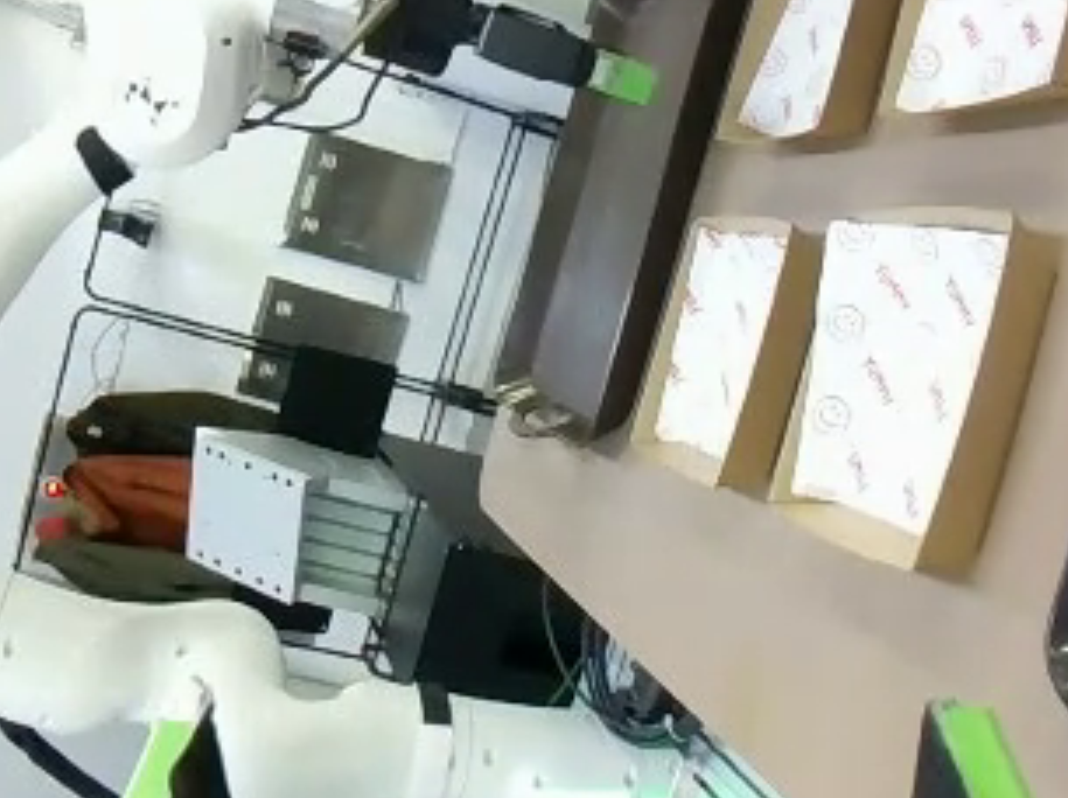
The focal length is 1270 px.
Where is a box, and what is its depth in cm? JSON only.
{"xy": [964, 460], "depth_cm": 47.5}
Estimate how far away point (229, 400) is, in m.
3.881
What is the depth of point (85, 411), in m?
3.683
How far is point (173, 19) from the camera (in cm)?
67.1
